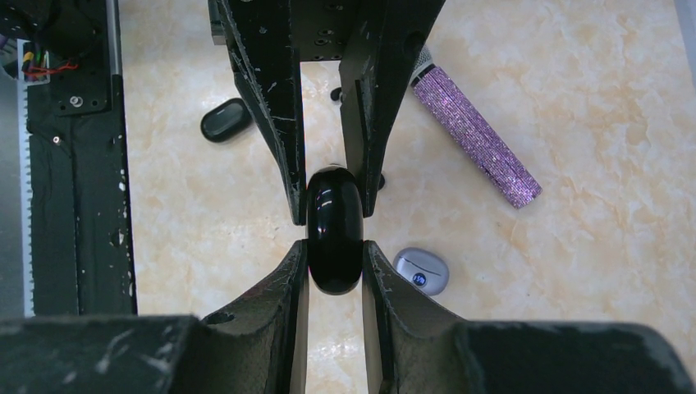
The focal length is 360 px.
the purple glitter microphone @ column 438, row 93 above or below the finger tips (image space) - above
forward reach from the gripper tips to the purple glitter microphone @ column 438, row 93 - 0.26m
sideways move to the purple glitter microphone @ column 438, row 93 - right by 0.10m
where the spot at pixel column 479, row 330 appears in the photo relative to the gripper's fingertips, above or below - below
